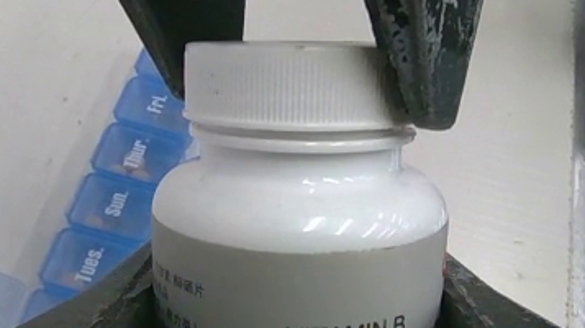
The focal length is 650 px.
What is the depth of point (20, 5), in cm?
36.0
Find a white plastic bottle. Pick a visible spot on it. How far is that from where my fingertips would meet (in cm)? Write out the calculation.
Where the fingertips would meet: at (297, 253), depth ≈ 14.9 cm
White plastic bottle: at (299, 243), depth ≈ 8.8 cm
Ahead = object depth − fingertip depth = 8.8 − 14.9 = -6.1 cm
Right of the fingertips ≈ 0.0 cm
Down from the fingertips ≈ -0.9 cm
Total distance = √(ahead² + right² + down²) = √((-6.1)² + 0.0² + (-0.9)²) = 6.2 cm
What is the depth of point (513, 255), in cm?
32.2
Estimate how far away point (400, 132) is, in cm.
9.7
